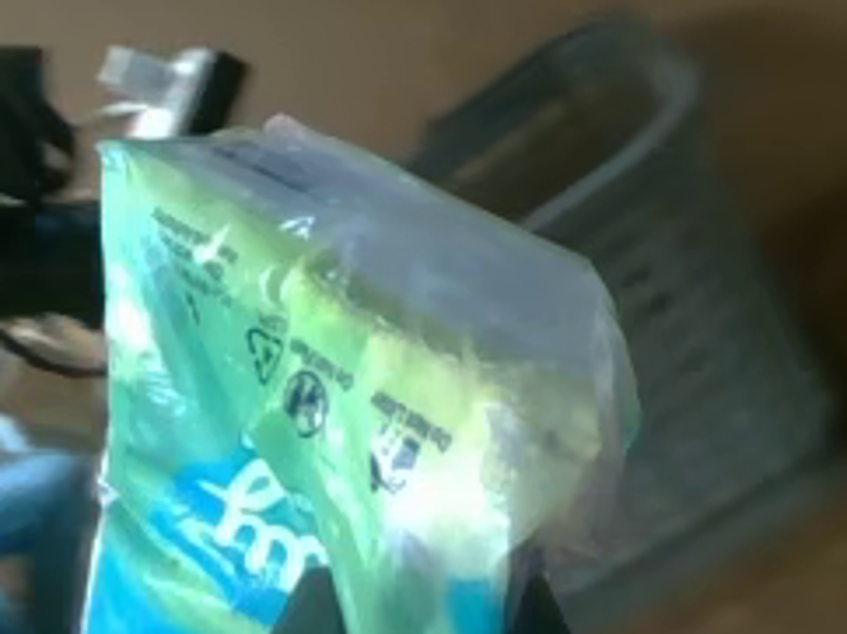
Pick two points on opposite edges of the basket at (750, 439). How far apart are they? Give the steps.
Real span ~ 37.5 cm
Edges: (518, 65), (721, 557)
Span in the image = sqrt((721 - 518)**2 + (557 - 65)**2) = 532 px
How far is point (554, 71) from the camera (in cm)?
85.5
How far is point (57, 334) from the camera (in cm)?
51.6
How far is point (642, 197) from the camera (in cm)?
60.5
